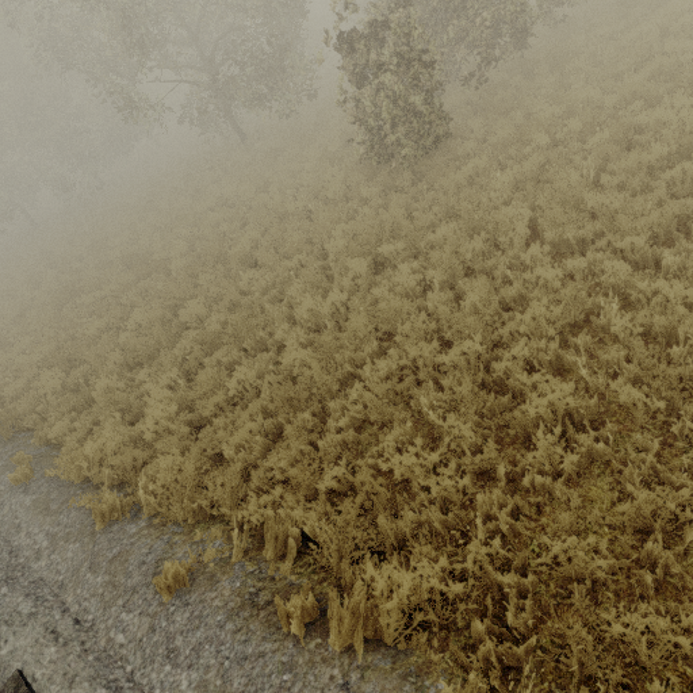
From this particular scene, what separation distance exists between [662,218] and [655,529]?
4.15 m

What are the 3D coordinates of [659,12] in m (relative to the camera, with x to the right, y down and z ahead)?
(8.38, -8.93, 10.50)

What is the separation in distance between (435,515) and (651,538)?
182 cm

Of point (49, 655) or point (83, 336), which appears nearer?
point (49, 655)

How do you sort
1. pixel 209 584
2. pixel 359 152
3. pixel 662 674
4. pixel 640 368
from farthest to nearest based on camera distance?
1. pixel 359 152
2. pixel 209 584
3. pixel 640 368
4. pixel 662 674

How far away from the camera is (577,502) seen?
385 centimetres

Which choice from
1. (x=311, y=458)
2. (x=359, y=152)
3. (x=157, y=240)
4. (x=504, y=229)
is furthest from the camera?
(x=157, y=240)

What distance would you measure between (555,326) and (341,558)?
3.73 metres

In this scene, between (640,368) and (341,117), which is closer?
(640,368)

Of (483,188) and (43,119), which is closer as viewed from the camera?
(483,188)

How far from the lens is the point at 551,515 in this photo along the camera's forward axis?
13.5 feet

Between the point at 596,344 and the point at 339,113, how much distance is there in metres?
18.1

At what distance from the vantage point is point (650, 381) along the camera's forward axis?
4029 millimetres

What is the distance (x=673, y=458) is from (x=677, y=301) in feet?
5.92

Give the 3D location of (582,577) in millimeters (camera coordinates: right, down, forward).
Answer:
(2014, 1946, 3621)

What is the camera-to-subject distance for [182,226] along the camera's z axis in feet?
53.4

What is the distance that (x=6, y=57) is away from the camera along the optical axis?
30422 millimetres

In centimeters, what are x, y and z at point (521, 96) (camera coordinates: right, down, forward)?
(497, -708, 1153)

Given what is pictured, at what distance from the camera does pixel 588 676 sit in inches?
127

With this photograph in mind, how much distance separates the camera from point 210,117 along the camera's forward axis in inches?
991

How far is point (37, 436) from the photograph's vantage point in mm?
9288

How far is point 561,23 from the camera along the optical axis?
14431mm
